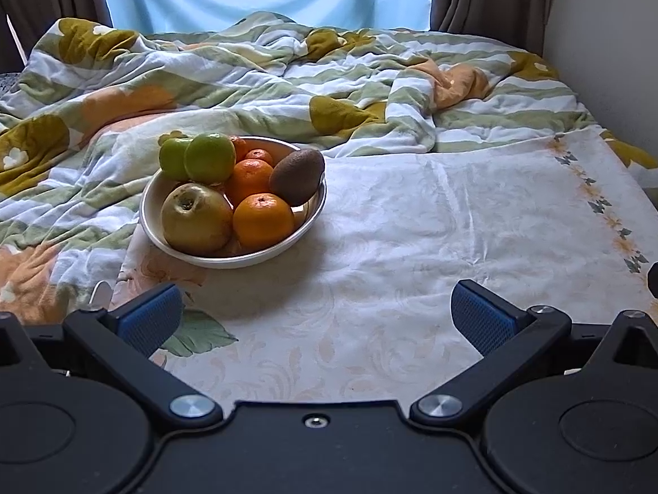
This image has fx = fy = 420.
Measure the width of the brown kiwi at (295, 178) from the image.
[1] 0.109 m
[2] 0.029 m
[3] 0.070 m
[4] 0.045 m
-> [4] 0.045 m
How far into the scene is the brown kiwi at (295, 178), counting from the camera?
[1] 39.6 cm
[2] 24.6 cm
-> [1] 39.6 cm
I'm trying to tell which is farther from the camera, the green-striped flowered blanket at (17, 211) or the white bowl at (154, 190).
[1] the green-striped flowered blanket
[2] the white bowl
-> [1] the green-striped flowered blanket
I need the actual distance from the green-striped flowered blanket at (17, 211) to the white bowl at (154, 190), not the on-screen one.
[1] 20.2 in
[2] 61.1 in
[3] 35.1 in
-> [1] 20.2 in
